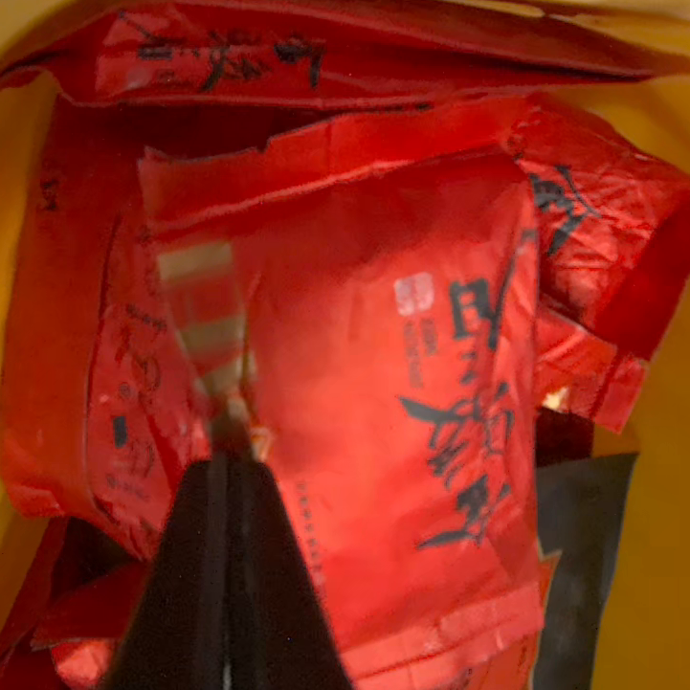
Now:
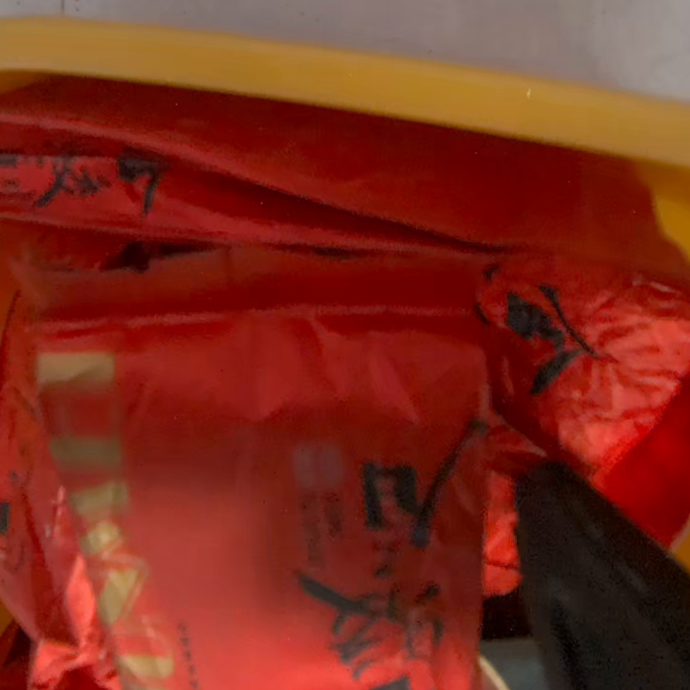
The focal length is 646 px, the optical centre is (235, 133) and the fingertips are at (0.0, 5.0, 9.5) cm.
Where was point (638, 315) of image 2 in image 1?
[627, 179]
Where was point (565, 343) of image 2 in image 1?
[574, 208]
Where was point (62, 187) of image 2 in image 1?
[222, 73]
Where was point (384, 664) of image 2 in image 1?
[468, 467]
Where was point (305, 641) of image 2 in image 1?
[407, 463]
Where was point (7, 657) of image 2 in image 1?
[52, 593]
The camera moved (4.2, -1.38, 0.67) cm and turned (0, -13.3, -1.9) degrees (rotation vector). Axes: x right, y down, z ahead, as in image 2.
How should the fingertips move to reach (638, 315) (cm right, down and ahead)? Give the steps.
In image 1: (627, 179)
Lens distortion: small
With the camera's turn undone = (627, 179) rotated by (0, 13.3, 1.9) degrees = (869, 207)
Parallax in x = 869 - 638 = 231 px
Pixels from centre = 869 - 235 = 634 px
Depth = (focal length * move right - pixels from centre * move ahead) / parallax = (646 * 4.2 - 634 * 0.67) / 231 = (2713.2 - 424.78) / 231 = 2288.42 / 231 = 9.9 cm
Right of the camera ≈ 6.2 cm
Down from the camera ≈ 2.6 cm
Offset = (right, down, depth) - fingertips = (6.2, 2.6, 9.9) - (0.0, 5.0, 9.5) = (6.2, -2.4, 0.4) cm
Between the fingers? no
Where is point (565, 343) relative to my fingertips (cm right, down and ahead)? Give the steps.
In image 1: (574, 208)
Lens distortion: small
With the camera's turn undone = (574, 208) rotated by (0, 13.3, 1.9) degrees = (793, 237)
Parallax in x = 793 - 565 = 228 px
Pixels from centre = 793 - 235 = 558 px
Depth = (focal length * move right - pixels from centre * move ahead) / parallax = (646 * 4.2 - 558 * 0.67) / 228 = (2713.2 - 373.86) / 228 = 2339.34 / 228 = 10.3 cm
Right of the camera ≈ 5.3 cm
Down from the camera ≈ 3.1 cm
Offset = (right, down, depth) - fingertips = (5.3, 3.1, 10.3) - (0.0, 5.0, 9.5) = (5.3, -1.9, 0.8) cm
Between the fingers? no
